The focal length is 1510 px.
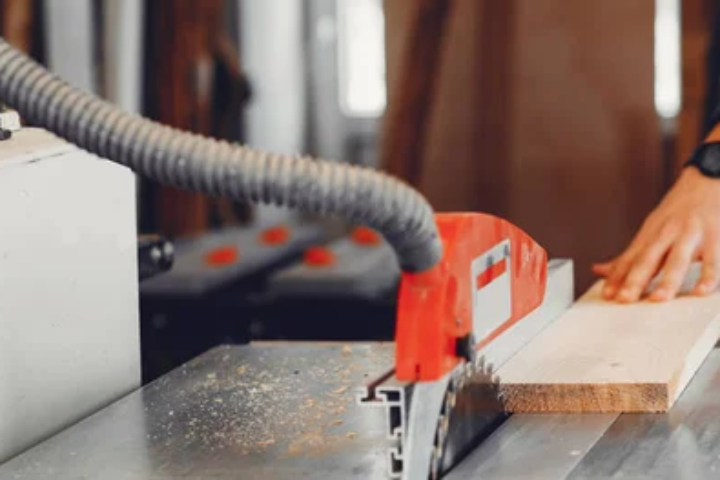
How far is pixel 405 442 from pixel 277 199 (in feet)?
0.63

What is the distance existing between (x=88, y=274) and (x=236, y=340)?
144cm

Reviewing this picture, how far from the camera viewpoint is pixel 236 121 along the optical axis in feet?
12.1

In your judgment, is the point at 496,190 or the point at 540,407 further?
the point at 496,190

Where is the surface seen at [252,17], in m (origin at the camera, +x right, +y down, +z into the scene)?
(-0.27, -0.56, 3.84)

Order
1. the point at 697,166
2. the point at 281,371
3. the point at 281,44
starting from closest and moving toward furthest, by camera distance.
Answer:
the point at 281,371
the point at 697,166
the point at 281,44

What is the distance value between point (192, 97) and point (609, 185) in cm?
97

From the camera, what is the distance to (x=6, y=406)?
1.17 m

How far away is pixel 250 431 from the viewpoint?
119 centimetres

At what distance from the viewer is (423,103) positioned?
3.03 metres

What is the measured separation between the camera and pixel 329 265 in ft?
9.32

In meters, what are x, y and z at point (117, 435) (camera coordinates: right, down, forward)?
(-0.19, 0.15, 1.20)

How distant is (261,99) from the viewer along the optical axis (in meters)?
3.81

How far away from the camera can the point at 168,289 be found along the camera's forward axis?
271 centimetres

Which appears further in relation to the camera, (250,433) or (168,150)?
(250,433)

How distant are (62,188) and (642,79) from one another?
6.41 feet

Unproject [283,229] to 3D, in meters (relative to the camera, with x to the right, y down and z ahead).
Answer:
(-0.16, -0.02, 3.22)

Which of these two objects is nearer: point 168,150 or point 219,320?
point 168,150

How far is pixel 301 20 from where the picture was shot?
12.9 ft

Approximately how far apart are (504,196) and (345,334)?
0.52 meters

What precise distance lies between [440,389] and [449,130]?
6.81 ft

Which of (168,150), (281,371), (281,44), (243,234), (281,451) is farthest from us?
(281,44)

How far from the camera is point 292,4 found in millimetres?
3885
